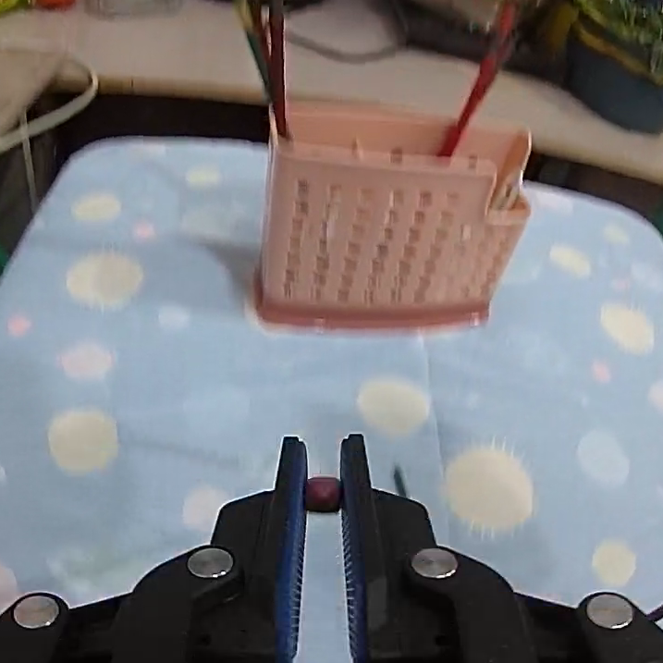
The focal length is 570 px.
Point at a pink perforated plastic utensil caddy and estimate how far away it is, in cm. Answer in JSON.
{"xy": [379, 232], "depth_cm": 36.1}
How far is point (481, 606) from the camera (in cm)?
6.5
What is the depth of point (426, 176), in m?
0.334
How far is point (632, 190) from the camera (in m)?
0.848
